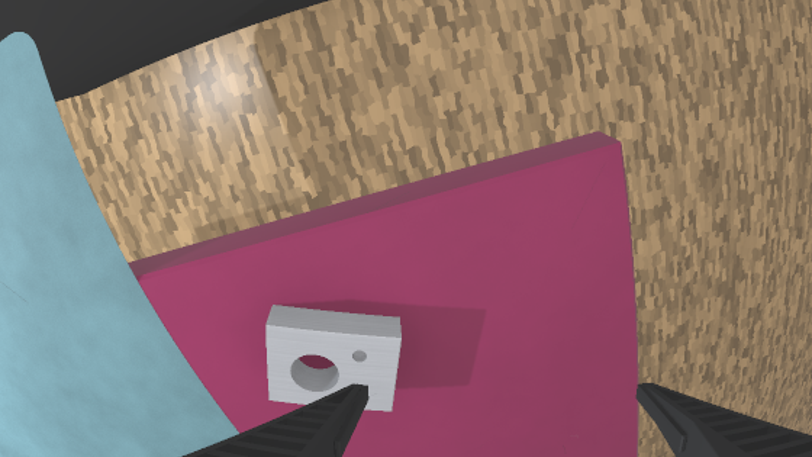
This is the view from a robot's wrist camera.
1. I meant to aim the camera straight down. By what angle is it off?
23 deg
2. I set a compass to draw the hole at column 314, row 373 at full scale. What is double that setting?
2.3 centimeters
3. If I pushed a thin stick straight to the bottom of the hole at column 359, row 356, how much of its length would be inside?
0.4 centimeters
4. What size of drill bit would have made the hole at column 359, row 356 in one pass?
0.7 centimeters
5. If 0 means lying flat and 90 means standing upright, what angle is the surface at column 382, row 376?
0 deg
